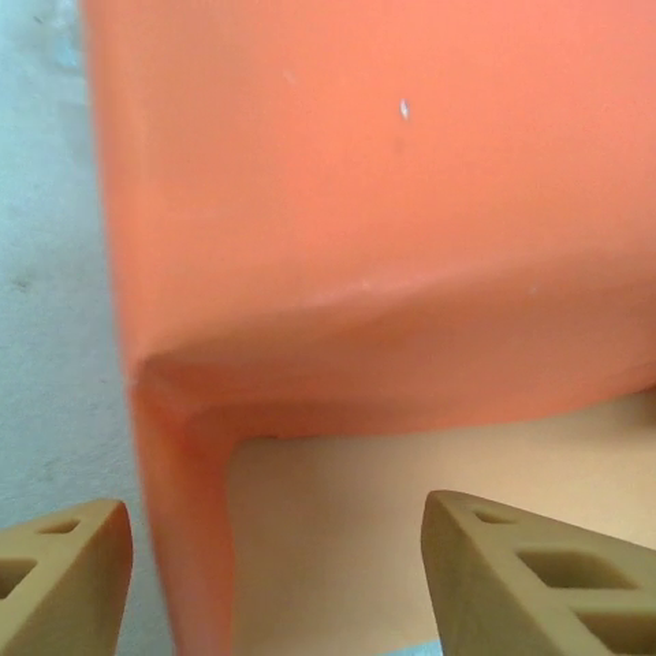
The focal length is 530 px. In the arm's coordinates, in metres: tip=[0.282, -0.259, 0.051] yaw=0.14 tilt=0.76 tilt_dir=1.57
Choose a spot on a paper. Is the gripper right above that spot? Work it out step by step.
Paper: pixel (383, 205)
Where the gripper would land: (252, 510)
Gap right in the picture ≈ 0.010 m
Gap up in the picture ≈ 0.041 m
Picture right, in the arm's axes = (cos(yaw), sin(yaw)) = (cos(0.14), sin(0.14)) = (0.990, 0.140)
Picture up, in the arm's axes = (-sin(yaw), cos(yaw)) = (-0.140, 0.990)
Move = gap right × picture right + gap up × picture up = 0.010 × (0.990, 0.140) + 0.041 × (-0.140, 0.990) = (0.004, 0.042) m
New position = tip + move = (0.282, -0.259) + (0.004, 0.042) = (0.286, -0.217) m
Distance to move = √(0.004² + 0.042²) = 0.042 m
Lined up (within 0.02 m)? 0.042 ≥ 0.02, so no
